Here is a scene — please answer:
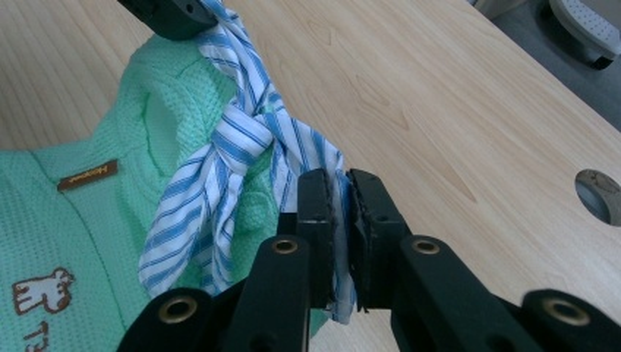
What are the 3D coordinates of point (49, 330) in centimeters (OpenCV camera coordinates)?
(-12.0, 7.1, 14.6)

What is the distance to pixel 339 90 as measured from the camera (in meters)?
0.248

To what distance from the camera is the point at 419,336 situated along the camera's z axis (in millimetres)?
62

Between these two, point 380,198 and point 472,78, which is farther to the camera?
point 472,78

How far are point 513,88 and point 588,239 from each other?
141 mm

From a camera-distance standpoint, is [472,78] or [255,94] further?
[472,78]

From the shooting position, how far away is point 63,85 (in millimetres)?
205

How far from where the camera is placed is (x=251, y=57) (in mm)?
121

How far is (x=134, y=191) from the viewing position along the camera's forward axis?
16.9 centimetres

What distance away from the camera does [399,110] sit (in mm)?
251

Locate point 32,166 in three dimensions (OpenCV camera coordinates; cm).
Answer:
(-15.6, -0.5, 17.8)

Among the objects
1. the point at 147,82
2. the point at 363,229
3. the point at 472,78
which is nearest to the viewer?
the point at 363,229

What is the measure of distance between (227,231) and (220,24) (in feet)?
0.240

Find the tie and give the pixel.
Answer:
(236, 151)

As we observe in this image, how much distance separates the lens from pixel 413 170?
227 millimetres

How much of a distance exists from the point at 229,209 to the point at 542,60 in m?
1.551

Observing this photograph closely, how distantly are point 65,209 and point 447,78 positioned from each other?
11.56 inches

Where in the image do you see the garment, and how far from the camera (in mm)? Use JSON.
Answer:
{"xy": [90, 220], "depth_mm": 170}

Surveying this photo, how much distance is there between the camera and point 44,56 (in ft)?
0.696
